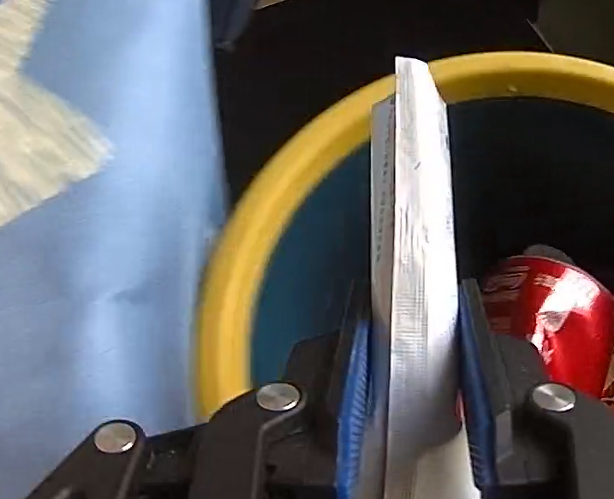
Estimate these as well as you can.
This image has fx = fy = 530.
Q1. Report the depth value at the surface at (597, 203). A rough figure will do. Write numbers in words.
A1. Twenty-three centimetres

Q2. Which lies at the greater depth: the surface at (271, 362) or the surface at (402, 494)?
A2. The surface at (271, 362)

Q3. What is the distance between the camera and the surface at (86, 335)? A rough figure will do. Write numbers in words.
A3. Fourteen centimetres

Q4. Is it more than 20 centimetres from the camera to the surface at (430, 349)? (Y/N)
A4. N

